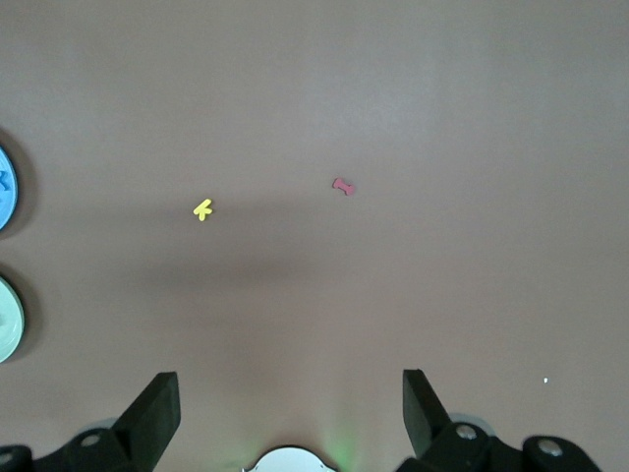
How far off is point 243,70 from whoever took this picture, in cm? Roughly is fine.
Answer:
57 cm
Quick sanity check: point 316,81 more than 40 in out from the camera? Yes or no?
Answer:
no
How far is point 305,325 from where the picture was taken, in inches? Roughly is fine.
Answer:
26 in
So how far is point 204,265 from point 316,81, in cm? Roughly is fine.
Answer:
35 cm
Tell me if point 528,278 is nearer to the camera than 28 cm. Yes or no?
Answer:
no
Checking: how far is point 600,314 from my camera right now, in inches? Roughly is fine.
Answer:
26 in
